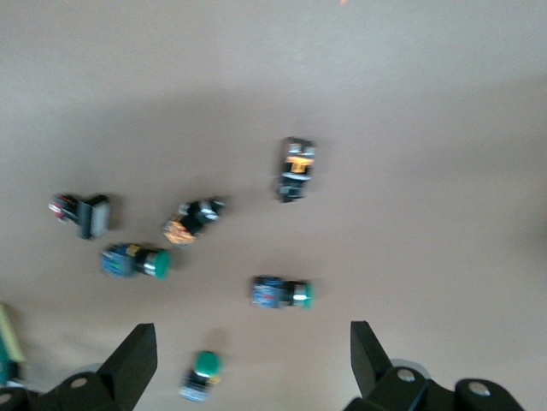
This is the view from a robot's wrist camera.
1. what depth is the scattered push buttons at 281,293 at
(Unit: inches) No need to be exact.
18 in from the camera.
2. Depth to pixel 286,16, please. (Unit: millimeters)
About 350 mm.
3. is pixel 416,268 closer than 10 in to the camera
no
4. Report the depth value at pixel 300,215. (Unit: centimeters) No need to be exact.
Depth: 43 cm.
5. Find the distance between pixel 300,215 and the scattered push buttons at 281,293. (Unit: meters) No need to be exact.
They're about 0.11 m apart.
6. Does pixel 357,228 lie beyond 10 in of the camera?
yes
